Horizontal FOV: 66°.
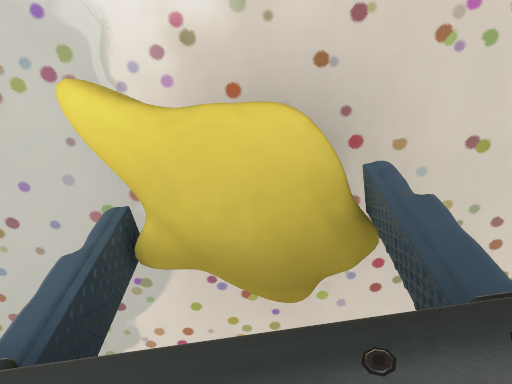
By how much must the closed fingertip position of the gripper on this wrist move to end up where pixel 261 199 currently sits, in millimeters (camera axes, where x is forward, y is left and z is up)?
(-22, -5, 3)

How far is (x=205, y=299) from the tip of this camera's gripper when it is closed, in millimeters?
152

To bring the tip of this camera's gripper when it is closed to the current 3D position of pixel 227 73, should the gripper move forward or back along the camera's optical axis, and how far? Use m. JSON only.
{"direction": "forward", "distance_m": 0.051}

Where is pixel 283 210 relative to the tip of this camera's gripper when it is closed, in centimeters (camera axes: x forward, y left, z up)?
(-1.9, -1.2, 0.0)

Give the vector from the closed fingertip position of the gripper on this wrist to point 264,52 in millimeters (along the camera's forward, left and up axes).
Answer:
(46, -7, 76)

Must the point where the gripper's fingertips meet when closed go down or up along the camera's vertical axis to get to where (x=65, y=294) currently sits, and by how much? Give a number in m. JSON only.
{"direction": "down", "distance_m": 0.022}

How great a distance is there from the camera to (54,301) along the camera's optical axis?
0.342 ft

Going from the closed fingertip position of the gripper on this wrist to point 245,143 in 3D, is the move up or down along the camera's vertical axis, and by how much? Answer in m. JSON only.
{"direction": "up", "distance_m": 0.021}

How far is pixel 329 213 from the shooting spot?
138mm

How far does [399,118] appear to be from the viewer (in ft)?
0.710

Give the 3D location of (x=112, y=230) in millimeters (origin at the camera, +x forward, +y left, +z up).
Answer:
(135, 49, -13)

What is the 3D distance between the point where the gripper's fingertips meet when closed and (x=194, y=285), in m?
0.142

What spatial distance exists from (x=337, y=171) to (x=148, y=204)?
2.57 inches

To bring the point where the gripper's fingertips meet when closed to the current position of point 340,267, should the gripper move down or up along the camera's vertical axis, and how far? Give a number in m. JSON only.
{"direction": "down", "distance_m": 0.022}

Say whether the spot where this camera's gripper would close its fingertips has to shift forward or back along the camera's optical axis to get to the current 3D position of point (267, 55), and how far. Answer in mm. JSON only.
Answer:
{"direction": "forward", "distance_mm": 46}

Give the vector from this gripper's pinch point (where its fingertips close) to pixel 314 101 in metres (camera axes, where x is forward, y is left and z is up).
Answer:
(0.059, -0.034, 0.054)

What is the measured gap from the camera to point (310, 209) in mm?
135

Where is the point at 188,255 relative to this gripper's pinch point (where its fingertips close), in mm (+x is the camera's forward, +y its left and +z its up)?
(-14, 21, -16)

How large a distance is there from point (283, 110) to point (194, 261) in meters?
0.061

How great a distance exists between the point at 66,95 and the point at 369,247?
11.8 centimetres
